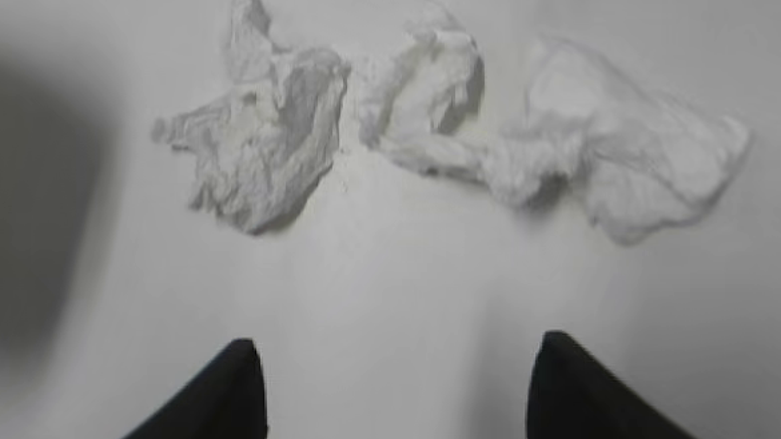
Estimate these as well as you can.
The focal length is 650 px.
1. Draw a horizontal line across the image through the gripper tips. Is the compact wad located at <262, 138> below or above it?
In the image, the compact wad located at <262, 138> is above the gripper tips.
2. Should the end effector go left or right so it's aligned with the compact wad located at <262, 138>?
Going by the photo, left.
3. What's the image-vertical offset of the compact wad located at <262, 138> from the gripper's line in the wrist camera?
Go 0.7 cm up.
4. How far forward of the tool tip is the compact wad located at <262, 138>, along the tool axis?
It's 15.9 cm.
